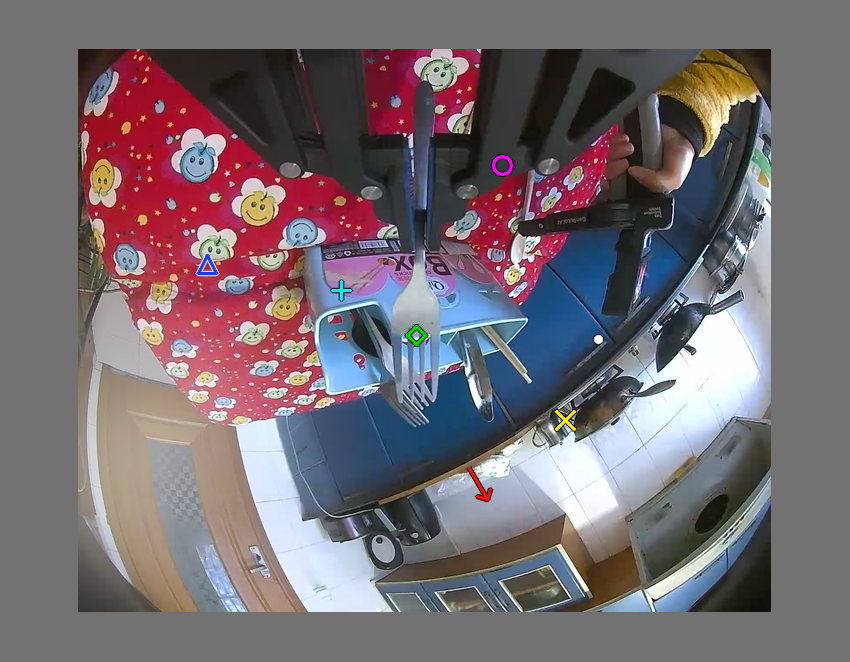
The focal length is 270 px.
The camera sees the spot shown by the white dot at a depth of 63 cm.
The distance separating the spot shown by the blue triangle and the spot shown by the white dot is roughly 83 cm.
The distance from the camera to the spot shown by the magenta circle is 7 cm.
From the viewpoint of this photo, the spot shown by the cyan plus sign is 19 cm away.
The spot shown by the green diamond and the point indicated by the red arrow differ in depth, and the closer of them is the spot shown by the green diamond.
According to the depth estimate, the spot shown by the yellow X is 100 cm from the camera.
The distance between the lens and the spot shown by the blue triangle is 16 cm.
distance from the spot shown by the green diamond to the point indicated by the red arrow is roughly 138 cm
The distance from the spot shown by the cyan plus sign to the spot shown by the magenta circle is 15 cm.
